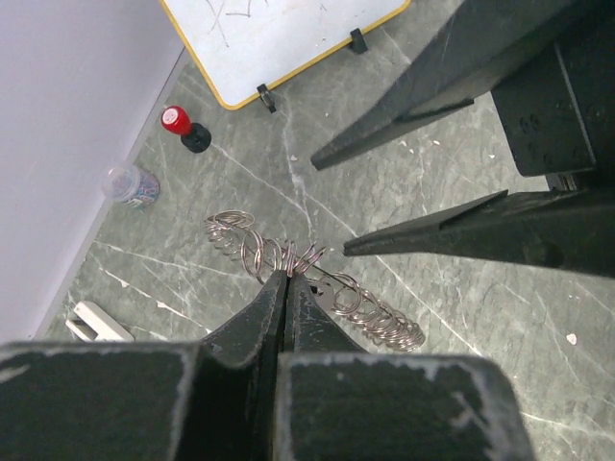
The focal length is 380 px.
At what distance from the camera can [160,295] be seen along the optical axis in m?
0.527

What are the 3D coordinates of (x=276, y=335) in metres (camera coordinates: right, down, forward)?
(-0.007, 0.023, 0.084)

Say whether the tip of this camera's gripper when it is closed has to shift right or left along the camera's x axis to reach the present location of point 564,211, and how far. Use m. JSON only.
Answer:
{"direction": "right", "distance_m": 0.064}

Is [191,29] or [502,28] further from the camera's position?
[191,29]

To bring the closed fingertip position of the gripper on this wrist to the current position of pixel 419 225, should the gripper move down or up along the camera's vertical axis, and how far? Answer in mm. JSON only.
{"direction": "up", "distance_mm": 21}

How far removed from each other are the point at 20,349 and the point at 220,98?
0.542m

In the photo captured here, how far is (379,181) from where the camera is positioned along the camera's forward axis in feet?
1.576

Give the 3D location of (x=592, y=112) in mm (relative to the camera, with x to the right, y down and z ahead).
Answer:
(81, -34, 105)

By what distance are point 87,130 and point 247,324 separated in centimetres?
57.5

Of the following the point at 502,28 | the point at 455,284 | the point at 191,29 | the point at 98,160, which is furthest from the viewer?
the point at 98,160

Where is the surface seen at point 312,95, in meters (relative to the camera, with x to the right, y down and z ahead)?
(0.009, -0.196, 0.536)

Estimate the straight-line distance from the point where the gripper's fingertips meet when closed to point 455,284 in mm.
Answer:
328

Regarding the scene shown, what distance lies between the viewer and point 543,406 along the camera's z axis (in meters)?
0.378

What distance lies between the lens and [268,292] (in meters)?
0.114

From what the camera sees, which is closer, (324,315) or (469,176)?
(324,315)

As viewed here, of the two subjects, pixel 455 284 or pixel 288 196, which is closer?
pixel 455 284

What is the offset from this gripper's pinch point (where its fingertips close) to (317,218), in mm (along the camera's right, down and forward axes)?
(13, -38, 342)

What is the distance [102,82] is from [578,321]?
67.3 centimetres

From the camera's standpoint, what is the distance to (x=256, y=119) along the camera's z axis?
21.74 inches

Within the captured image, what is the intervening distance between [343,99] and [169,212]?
300 mm

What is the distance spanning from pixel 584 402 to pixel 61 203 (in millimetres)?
696

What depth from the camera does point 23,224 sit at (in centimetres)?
51.3

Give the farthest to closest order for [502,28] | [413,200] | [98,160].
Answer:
1. [98,160]
2. [413,200]
3. [502,28]

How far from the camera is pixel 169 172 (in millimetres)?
572

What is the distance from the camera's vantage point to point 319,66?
21.43 inches

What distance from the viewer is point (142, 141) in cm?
60.3

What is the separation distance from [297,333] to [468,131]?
1.495 ft
